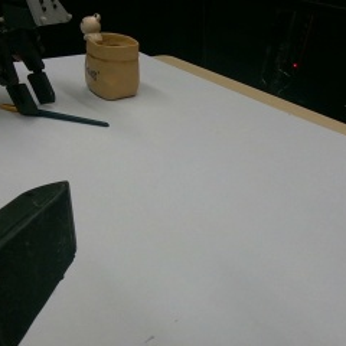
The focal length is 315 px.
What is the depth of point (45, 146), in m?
0.334
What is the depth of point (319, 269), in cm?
23.6
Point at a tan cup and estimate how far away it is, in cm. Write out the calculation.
Location: (111, 67)
Endpoints: (85, 58), (138, 54)
Size in the image = √((138 - 85)² + (58 - 54)²) = 53 px
True size ≈ 7.4 cm
Distance = focal length · true size / size in the image = 315 · 7.4 / 53 = 44.0 cm
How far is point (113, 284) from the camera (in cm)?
20.7
